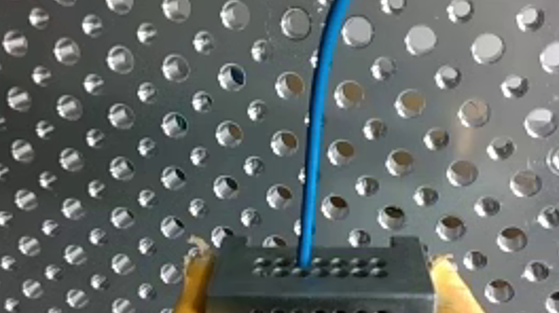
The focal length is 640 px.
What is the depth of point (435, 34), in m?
0.20
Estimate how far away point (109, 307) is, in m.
0.26
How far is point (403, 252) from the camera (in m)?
0.12
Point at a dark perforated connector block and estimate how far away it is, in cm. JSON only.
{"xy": [352, 301], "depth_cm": 11.0}
